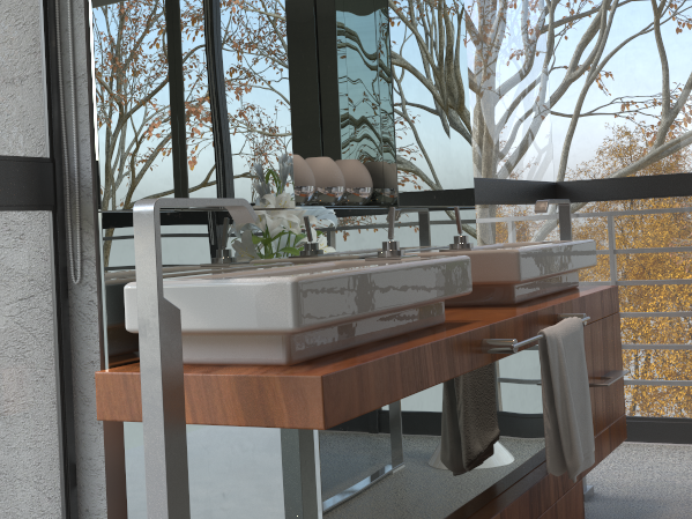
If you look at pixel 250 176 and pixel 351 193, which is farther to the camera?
pixel 351 193

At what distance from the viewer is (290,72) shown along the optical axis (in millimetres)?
2820

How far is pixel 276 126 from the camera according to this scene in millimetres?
2311

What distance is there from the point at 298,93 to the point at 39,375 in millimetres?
2957

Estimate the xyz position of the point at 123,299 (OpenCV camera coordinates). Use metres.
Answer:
(-0.40, 0.07, 1.88)

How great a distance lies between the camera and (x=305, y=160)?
8.76 ft

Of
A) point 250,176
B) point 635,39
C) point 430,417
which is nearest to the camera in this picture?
point 430,417

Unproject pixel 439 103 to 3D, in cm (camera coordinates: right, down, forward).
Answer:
(29, -48, 313)

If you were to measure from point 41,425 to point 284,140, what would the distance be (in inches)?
133

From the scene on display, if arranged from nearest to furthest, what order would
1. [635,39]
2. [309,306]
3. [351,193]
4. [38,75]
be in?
1. [309,306]
2. [351,193]
3. [38,75]
4. [635,39]

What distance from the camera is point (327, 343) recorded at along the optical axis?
1.81m

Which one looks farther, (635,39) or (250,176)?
(635,39)

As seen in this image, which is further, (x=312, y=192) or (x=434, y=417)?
(x=312, y=192)

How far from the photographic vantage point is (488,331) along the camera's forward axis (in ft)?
7.18

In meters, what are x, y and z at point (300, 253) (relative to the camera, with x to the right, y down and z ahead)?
(-0.10, -0.01, 2.42)

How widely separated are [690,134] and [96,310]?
1516cm

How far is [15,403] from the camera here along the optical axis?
545cm

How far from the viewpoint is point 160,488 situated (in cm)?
155

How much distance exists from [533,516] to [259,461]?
931mm

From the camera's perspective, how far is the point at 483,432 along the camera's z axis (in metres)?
2.27

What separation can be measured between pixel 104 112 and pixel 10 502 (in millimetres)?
3812

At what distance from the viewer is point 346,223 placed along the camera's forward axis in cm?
262

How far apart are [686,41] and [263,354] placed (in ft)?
16.9
